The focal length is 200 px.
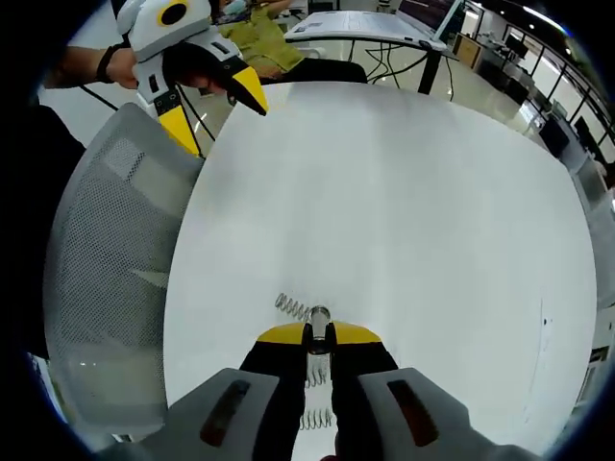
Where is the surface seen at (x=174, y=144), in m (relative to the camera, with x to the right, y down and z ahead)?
(-0.215, -0.136, 0.232)

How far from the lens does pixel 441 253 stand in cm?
20.6

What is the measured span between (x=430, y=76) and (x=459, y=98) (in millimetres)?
2161

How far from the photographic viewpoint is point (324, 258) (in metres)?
0.210

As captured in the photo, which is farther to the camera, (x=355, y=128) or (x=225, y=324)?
(x=355, y=128)

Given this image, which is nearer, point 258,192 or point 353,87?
point 258,192

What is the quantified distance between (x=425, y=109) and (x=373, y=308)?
15.09 inches

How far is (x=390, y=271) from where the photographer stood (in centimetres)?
20.2

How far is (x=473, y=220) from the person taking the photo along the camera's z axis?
219mm

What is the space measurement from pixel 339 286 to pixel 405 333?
0.087 metres

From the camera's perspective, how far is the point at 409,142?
10.63 inches

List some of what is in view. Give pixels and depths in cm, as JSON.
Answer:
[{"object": "metal pin", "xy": [317, 315], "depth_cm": 14.1}]

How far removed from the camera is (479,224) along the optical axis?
217mm

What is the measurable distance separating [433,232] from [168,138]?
0.387 metres

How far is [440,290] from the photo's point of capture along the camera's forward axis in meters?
0.191

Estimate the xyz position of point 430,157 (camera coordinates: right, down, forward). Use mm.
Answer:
(174, -116, 258)

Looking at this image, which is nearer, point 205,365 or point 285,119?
point 205,365

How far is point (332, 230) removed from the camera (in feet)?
0.728
